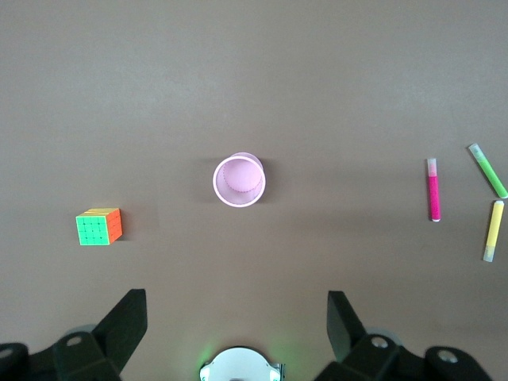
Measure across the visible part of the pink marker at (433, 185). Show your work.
Actual size ≈ 13.1 cm
Endpoints: (431, 158), (436, 221)
Apparent size = √((436 - 431)² + (221 - 158)²) = 63 px
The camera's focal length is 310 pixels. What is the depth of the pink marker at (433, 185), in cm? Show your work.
Distance = focal length · actual size / apparent size = 310 · 13.1 / 63 = 64.5 cm
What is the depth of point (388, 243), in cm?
64.6
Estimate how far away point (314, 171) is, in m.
0.620
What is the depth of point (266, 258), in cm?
66.3
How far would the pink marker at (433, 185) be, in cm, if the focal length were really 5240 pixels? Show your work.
Distance = focal length · actual size / apparent size = 5240 · 13.1 / 63 = 1089.6 cm
